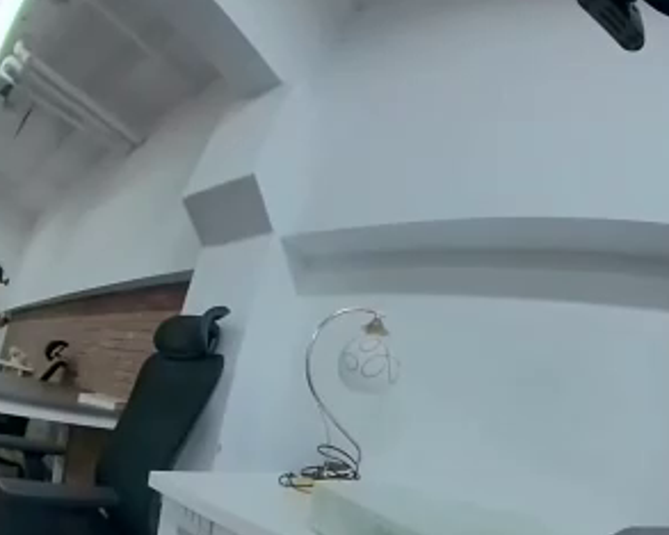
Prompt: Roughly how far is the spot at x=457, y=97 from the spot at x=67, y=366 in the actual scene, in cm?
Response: Roughly 300.3 centimetres

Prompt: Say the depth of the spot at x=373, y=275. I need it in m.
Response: Roughly 1.144 metres

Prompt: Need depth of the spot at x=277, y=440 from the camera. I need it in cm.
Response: Roughly 104.2 centimetres

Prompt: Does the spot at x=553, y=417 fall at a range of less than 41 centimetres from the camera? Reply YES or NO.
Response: NO

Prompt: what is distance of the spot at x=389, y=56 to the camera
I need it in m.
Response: Roughly 1.468 metres

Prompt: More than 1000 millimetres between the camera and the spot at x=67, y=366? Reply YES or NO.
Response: YES

